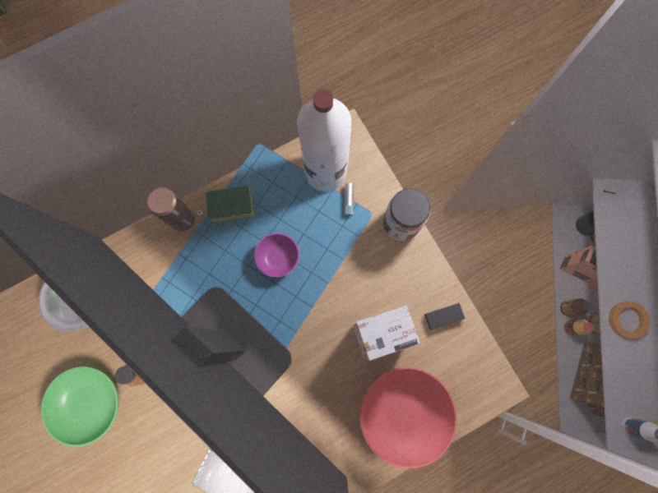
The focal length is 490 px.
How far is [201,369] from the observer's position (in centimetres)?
68.1

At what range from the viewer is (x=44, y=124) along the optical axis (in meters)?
1.10

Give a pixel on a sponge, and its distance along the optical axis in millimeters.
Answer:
(229,204), 981 millimeters

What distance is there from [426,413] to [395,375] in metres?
0.09

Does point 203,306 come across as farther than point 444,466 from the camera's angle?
No

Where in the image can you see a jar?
[406, 214]

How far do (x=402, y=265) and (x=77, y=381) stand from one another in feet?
2.18

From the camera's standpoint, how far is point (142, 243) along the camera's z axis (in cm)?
100.4

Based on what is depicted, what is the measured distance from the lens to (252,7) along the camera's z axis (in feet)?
3.63

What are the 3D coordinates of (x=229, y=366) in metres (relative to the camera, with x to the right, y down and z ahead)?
(-0.171, 0.206, 0.854)

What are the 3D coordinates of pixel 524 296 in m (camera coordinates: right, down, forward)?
(0.741, 0.189, 1.877)

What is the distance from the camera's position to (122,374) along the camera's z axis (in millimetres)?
826

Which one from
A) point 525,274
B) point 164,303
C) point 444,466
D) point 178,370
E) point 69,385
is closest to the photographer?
point 178,370

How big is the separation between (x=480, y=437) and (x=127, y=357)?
5.221 feet

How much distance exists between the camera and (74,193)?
1424mm

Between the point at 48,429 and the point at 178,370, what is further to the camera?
the point at 48,429

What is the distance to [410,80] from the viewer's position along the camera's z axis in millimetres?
2051

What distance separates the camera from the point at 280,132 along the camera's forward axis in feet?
5.75

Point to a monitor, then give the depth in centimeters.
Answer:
(183, 357), 66.2 centimeters

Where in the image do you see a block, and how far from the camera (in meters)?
[444,316], 0.953 meters

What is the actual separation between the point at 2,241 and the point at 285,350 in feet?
3.41
